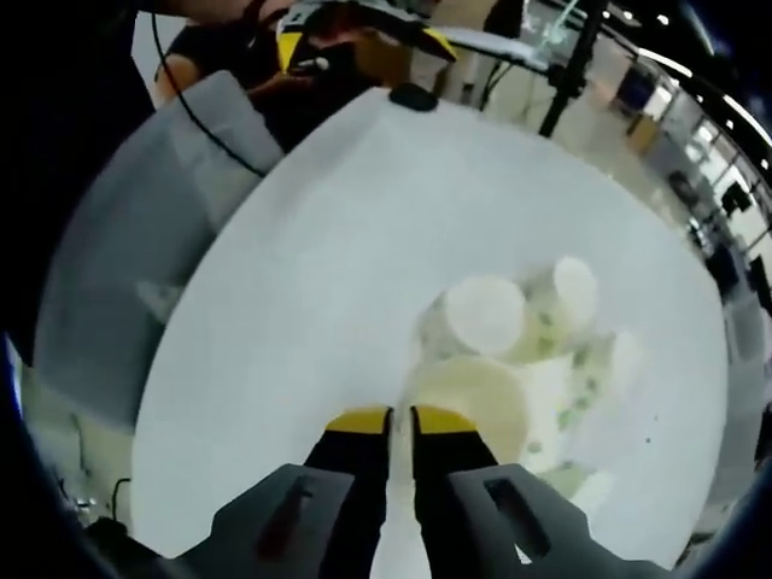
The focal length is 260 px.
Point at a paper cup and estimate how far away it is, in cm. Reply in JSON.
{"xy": [475, 319], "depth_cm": 13.8}
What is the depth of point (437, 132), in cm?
34.5
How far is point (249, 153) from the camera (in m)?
0.251
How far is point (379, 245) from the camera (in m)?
0.249
